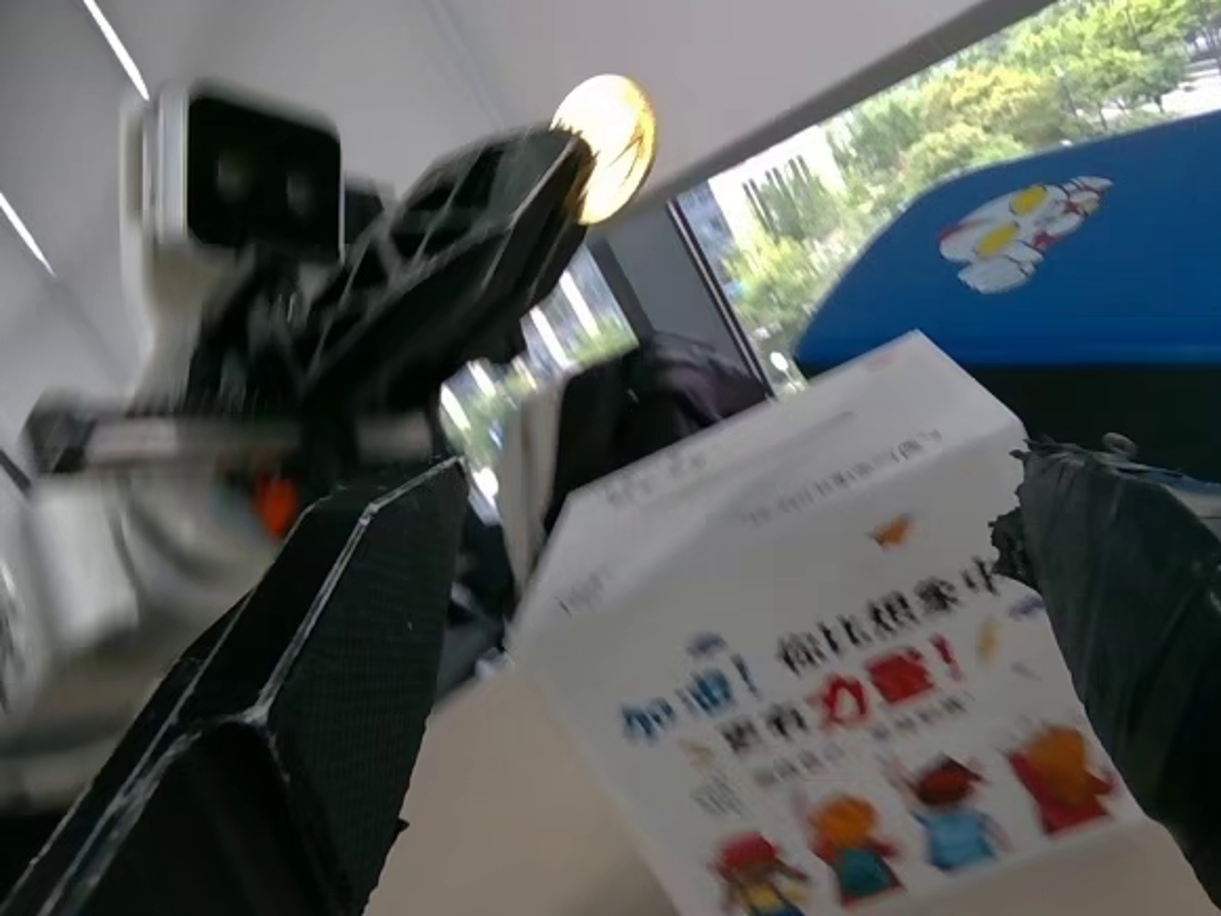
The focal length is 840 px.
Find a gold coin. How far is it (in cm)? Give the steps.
Location: (610, 112)
Edges: (591, 77), (627, 203)
Size in pixels = √((627 - 591)² + (203 - 77)²) = 131 px
Real size ≈ 2.2 cm
Distance from the camera = focal length · real size / size in pixels = 840 · 2.2 / 131 = 14.1 cm
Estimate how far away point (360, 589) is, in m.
0.072
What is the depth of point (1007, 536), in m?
0.154
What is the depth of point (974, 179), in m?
0.506
